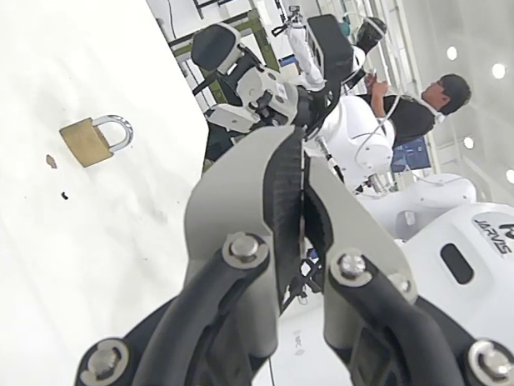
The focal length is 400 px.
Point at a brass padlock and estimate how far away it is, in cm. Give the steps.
Pixel: (87, 143)
Opposite edges: (91, 118), (107, 158)
Size in the image = sqrt((107 - 91)^2 + (158 - 118)^2) = 43 px
Real size ≈ 4.2 cm
Depth = focal length * real size / size in the image = 400 * 4.2 / 43 = 39.1 cm
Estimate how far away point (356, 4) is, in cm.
577.0
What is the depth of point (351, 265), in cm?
8.8
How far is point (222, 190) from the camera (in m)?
0.102
